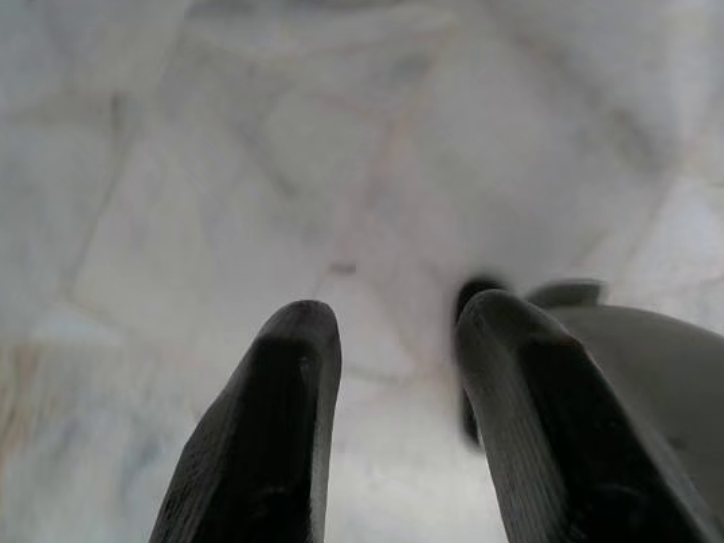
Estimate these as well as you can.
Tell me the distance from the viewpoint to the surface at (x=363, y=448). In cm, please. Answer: 67
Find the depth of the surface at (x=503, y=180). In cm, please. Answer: 65
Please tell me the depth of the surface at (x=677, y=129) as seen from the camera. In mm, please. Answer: 622
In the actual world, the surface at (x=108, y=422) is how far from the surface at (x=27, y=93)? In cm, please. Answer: 51
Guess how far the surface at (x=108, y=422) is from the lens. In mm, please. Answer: 726
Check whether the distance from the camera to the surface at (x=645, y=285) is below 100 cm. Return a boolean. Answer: True
